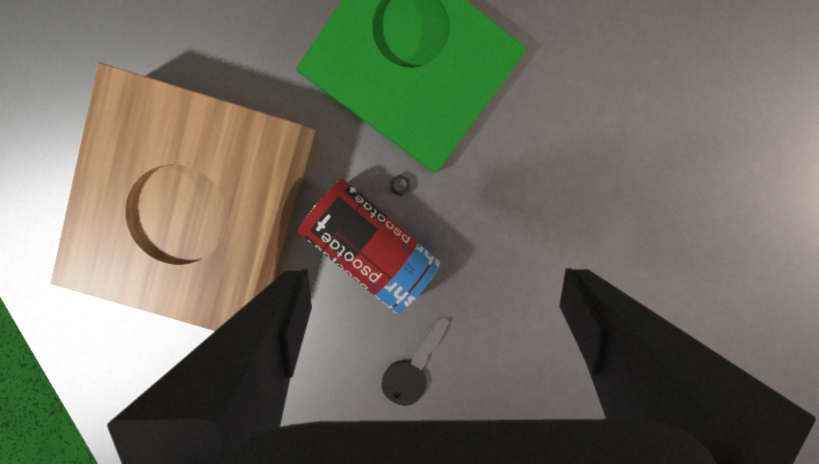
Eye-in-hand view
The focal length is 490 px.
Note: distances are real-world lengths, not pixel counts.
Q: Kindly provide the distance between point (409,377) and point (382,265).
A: Around 0.07 meters.
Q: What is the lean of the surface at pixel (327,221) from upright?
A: Around 87°.
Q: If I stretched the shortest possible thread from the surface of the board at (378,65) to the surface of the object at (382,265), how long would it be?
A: Around 0.03 meters.
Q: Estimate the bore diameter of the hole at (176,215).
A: Around 0.04 meters.
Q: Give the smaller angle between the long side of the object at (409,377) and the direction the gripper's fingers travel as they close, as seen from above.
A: Around 56°.
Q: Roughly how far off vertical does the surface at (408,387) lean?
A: Around 90°.
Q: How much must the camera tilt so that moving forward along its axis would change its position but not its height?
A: Around 83°.
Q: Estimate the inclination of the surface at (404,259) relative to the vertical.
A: Around 61°.
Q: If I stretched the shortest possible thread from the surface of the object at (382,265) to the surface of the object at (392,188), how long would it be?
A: Around 0.01 meters.
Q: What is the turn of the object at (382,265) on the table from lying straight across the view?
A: Around 41°.
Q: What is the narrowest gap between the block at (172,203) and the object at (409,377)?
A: Around 0.07 meters.
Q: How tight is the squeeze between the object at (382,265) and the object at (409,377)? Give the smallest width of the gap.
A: Around 0.02 meters.
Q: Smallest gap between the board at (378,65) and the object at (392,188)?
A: Around 0.01 meters.
